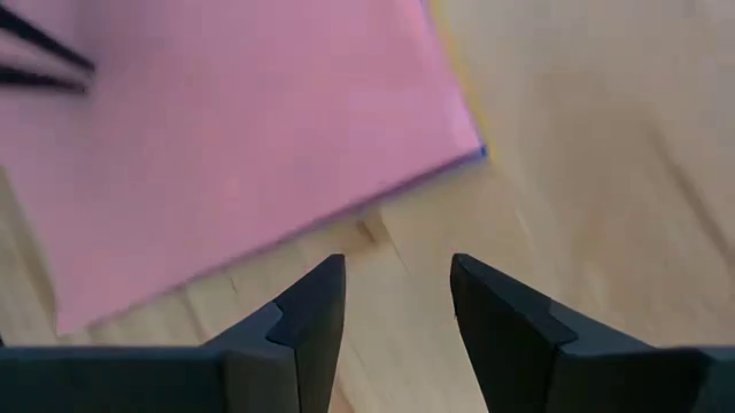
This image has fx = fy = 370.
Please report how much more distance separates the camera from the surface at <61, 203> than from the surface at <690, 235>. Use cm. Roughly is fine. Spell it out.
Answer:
Fourteen centimetres.
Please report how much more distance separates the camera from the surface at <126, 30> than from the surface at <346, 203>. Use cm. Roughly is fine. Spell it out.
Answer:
Four centimetres.
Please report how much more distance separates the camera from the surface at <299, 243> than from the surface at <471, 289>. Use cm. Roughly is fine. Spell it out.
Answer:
Seven centimetres.
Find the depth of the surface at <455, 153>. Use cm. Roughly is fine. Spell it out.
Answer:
Thirteen centimetres.
